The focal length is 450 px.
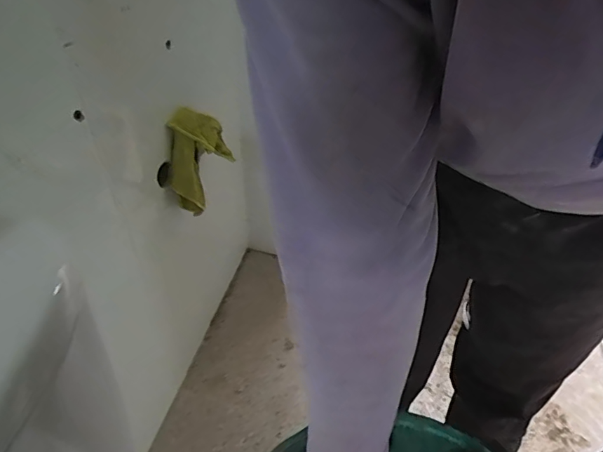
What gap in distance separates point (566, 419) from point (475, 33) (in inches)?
43.95

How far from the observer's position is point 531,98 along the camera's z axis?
0.661ft

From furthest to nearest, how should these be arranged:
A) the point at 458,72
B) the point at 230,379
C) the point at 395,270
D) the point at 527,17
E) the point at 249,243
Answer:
the point at 249,243
the point at 230,379
the point at 395,270
the point at 458,72
the point at 527,17

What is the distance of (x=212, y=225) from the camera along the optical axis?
44.15 inches

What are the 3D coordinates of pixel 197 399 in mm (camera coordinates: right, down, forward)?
(-231, 384, 1007)

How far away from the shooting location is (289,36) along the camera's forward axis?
0.210 meters

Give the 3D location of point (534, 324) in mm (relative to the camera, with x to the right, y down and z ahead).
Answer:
(276, 116, 536)

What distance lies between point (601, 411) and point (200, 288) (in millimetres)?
1005

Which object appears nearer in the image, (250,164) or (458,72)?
(458,72)

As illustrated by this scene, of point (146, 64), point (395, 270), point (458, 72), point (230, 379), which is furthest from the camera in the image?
point (230, 379)

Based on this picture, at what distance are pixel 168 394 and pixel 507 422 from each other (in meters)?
0.752

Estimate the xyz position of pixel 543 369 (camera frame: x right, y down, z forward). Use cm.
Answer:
(32.7, 19.4, 61.3)

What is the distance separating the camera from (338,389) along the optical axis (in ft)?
1.099

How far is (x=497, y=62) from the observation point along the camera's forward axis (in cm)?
19.4

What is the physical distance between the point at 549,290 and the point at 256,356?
2.454 ft

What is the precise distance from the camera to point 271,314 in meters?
1.165

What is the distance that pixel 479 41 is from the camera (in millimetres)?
191

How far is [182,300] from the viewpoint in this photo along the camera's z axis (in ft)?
3.660

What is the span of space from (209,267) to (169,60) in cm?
57.4

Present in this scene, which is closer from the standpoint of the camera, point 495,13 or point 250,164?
point 495,13

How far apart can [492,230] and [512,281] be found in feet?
0.274

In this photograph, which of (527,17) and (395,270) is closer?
(527,17)

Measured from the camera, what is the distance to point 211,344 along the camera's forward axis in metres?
1.089
